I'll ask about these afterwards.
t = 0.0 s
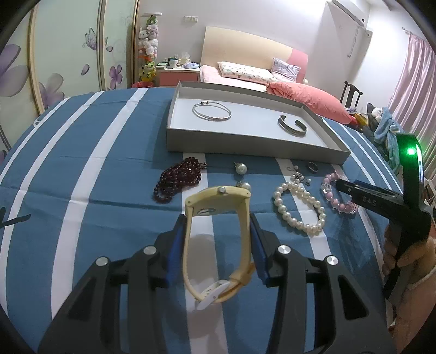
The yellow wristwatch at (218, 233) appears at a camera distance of 0.141 m.
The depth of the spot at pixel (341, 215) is 0.179 m.
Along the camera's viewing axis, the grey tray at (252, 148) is 0.209 m out.
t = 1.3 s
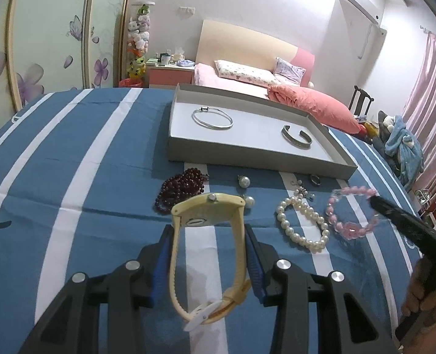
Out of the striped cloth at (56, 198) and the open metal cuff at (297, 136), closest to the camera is the striped cloth.
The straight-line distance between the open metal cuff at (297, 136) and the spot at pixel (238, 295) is 0.336 m.
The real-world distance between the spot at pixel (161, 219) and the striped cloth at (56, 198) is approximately 0.117 m.
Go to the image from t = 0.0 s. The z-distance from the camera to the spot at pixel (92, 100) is 0.283 m.
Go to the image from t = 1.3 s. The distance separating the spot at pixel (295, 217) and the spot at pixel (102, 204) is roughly 0.205 m.
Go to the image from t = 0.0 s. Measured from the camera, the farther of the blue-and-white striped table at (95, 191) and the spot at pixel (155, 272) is the blue-and-white striped table at (95, 191).
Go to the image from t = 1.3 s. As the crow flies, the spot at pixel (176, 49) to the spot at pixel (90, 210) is 2.123 m.
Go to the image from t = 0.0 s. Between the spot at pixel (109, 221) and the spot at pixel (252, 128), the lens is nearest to the spot at pixel (109, 221).
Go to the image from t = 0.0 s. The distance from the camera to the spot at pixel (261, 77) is 1.505 m.
